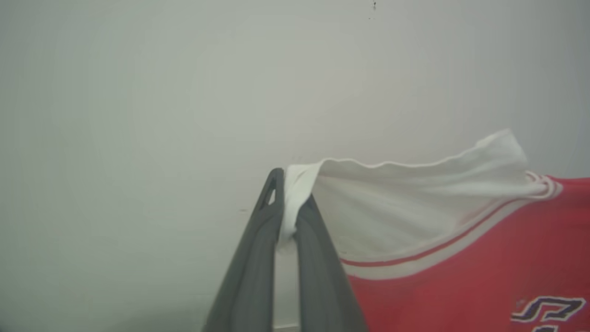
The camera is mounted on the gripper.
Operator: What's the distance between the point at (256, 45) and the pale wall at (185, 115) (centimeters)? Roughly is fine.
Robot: Roughly 16 cm
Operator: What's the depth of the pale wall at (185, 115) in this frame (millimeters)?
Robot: Roughly 375 mm
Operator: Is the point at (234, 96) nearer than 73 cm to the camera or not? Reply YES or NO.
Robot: YES
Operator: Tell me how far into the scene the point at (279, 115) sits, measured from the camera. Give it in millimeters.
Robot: Roughly 392 mm
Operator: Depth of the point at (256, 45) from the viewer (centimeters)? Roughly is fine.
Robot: Roughly 36 cm
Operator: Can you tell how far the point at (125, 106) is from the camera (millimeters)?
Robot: Roughly 363 mm
